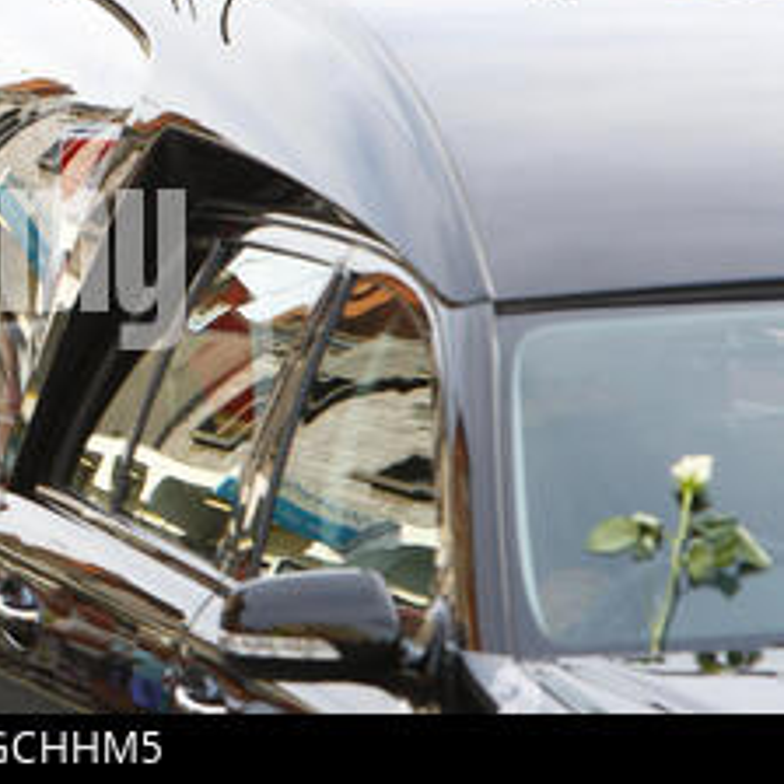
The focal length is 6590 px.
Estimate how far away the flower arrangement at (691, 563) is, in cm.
771.9
